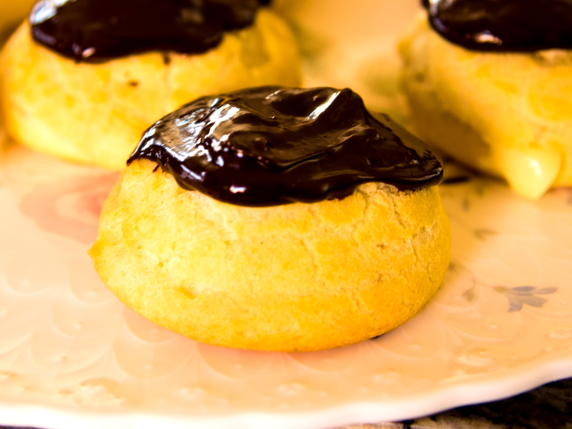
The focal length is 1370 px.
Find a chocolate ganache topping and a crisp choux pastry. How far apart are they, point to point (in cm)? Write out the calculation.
Chocolate ganache topping: at (285, 147), depth ≈ 26.3 cm
Crisp choux pastry: at (275, 223), depth ≈ 25.7 cm
Offset across the image ≈ 1.4 cm
Depth offset = 26.3 − 25.7 = 0.6 cm
Total distance = √(offset across the image² + depth offset²) = √(1.4² + 0.6²) = 1.5 cm
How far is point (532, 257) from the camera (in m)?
0.285
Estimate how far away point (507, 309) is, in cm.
26.9
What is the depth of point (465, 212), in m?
0.302
